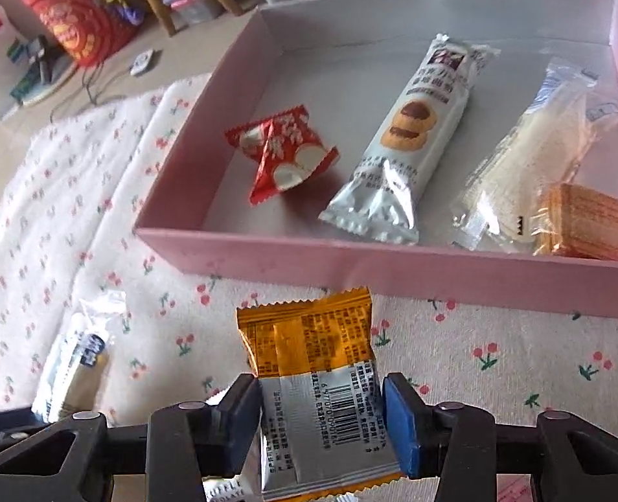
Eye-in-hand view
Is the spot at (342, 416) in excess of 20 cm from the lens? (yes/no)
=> no
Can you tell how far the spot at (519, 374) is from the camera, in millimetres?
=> 180
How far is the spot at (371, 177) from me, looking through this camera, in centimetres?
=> 22.4
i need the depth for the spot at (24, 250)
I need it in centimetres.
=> 36.3
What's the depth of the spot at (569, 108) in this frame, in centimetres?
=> 20.6
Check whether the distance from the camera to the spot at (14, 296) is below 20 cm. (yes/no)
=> no
